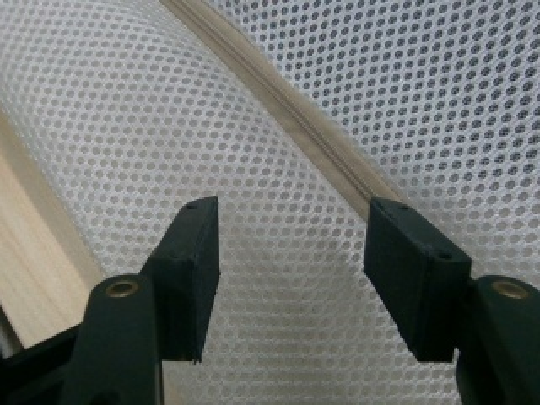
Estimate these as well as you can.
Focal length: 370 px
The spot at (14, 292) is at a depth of 13.5 cm.
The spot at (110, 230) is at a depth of 11.9 cm.
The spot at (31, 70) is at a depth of 15.0 cm.
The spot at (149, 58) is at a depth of 14.0 cm.
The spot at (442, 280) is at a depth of 7.0 cm.
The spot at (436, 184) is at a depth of 12.3 cm.
